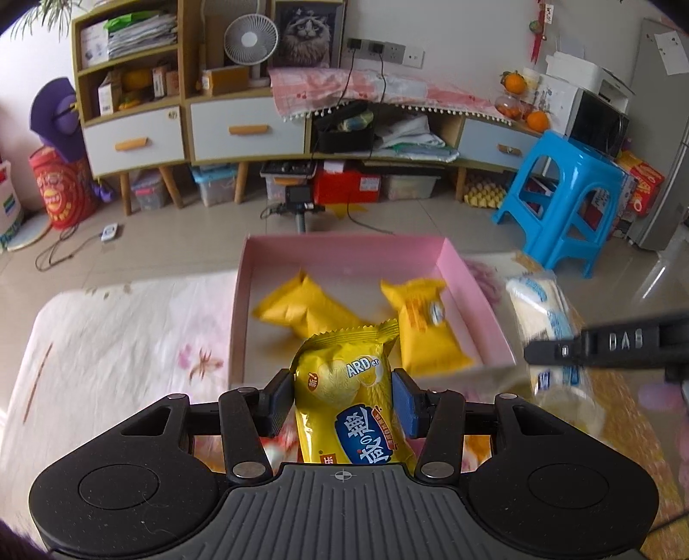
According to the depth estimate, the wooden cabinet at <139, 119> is 0.732 meters from the camera.
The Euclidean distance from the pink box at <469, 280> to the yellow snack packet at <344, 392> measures 0.264 meters.
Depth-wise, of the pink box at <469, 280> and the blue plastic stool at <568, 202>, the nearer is the pink box.
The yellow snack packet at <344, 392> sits 0.134 meters from the camera.
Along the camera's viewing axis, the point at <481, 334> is 0.320 meters out.
